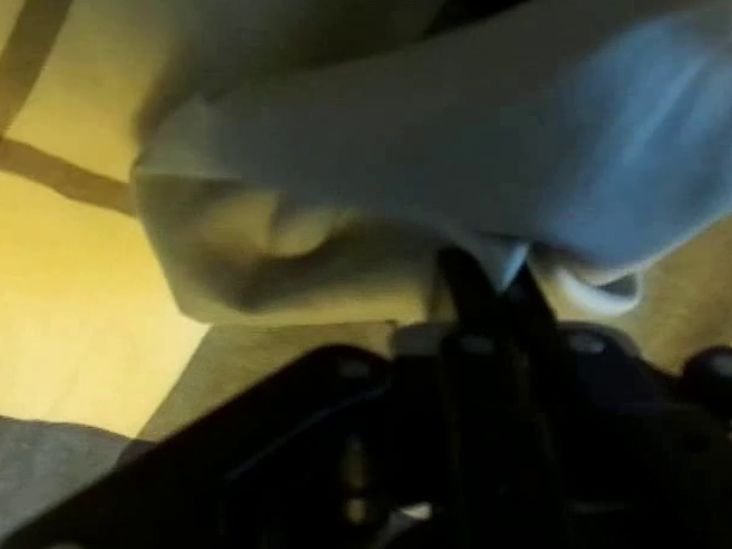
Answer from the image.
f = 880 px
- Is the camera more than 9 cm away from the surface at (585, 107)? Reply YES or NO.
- YES
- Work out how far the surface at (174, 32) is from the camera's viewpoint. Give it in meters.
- The distance from the camera to the surface at (174, 32) is 0.180 m.
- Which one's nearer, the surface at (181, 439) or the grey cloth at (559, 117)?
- In the depth comparison of the surface at (181, 439) and the grey cloth at (559, 117), the closer one is the surface at (181, 439).
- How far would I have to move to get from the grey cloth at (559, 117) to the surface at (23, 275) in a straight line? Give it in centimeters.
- Measured in 3D, the distance from the grey cloth at (559, 117) to the surface at (23, 275) is 13.3 cm.
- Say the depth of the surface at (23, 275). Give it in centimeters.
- The surface at (23, 275) lies at roughly 20.9 cm from the camera.
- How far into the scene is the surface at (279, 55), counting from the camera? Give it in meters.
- The estimated depth of the surface at (279, 55) from the camera is 0.190 m.
